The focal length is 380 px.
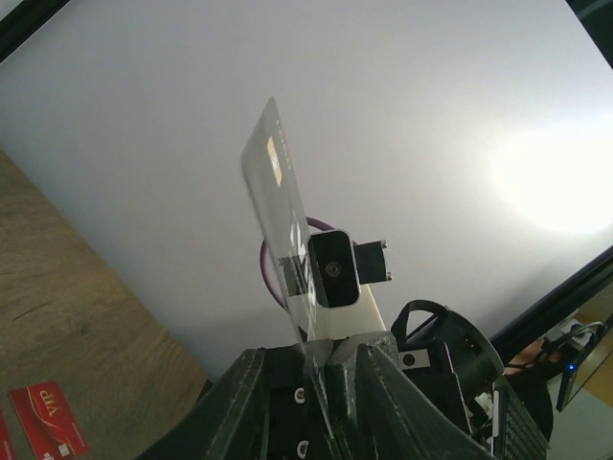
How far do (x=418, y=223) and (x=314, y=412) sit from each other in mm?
646

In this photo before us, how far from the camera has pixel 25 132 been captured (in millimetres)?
685

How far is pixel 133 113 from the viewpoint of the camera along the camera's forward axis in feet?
2.255

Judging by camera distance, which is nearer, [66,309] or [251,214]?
[66,309]

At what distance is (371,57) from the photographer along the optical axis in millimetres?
685

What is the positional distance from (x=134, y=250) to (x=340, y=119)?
460mm

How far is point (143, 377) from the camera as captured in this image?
1.761ft

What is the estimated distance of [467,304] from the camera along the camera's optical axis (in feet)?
2.407

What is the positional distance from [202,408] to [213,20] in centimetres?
75.6

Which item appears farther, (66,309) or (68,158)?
(68,158)

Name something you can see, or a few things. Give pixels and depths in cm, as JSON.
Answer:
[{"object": "red VIP card", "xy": [46, 416], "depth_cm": 37.8}]

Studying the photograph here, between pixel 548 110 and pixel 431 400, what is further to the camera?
pixel 548 110

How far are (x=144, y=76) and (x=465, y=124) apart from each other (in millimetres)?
600

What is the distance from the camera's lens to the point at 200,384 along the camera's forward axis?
2.118 feet

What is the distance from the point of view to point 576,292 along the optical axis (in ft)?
2.357

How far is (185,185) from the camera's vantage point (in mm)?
702

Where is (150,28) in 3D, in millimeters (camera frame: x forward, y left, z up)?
(673, 290, 372)

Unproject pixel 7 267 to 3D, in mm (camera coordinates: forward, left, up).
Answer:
(466, 381, -43)
